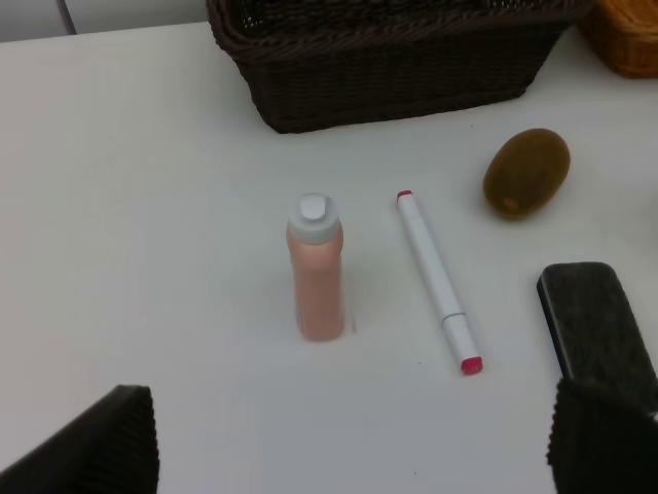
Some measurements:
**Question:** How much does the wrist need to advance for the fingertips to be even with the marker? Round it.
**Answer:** Around 30 cm to go.

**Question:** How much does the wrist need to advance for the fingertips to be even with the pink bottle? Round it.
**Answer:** Around 23 cm to go.

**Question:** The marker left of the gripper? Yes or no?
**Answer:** No

